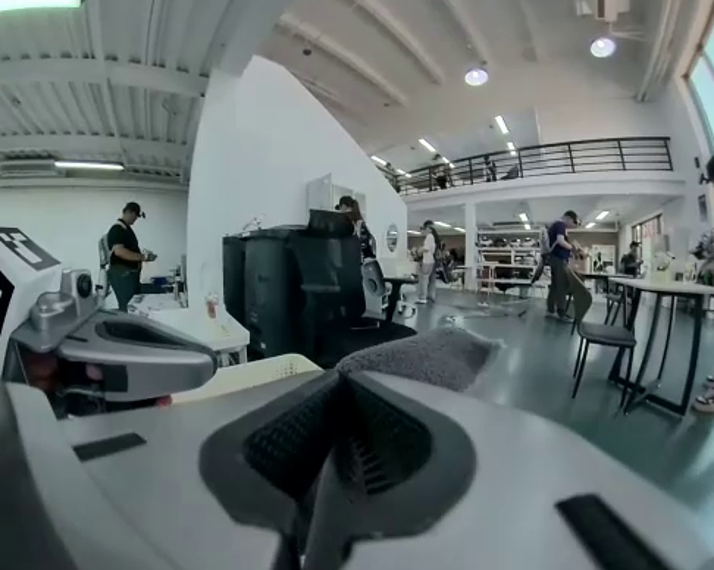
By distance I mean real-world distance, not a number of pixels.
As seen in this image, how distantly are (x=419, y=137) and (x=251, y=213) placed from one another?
227.48 inches

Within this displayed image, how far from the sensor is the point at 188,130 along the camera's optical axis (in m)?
2.166

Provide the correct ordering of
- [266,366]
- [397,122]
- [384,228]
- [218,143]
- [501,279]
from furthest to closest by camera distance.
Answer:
1. [397,122]
2. [501,279]
3. [384,228]
4. [218,143]
5. [266,366]

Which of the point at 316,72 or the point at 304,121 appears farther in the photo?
the point at 316,72

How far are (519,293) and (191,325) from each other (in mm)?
5904

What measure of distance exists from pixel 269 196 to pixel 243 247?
113.7cm

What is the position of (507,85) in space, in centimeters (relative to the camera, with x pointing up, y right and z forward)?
(489.7, 388.4, 368.2)

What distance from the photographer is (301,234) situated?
1294 mm

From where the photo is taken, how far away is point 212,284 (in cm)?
141.5

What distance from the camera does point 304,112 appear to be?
264.8 centimetres

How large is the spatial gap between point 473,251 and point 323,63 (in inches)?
247.98

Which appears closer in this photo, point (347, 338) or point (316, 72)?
point (347, 338)

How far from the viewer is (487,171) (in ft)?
16.187

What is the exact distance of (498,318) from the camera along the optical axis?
9.929ft

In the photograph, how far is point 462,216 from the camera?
5851mm

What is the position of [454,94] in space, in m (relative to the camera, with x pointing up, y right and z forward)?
(5.215, 2.791, 4.616)

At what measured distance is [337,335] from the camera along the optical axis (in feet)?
3.813

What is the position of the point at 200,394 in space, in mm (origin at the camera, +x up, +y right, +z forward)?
(-232, -317, 376)

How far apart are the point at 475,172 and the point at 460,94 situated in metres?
2.275

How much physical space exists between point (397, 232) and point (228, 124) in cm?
364.8

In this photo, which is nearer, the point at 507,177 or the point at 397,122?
the point at 507,177

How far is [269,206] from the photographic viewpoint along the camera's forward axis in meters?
2.462

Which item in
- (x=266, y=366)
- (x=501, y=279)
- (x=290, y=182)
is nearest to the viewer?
(x=266, y=366)
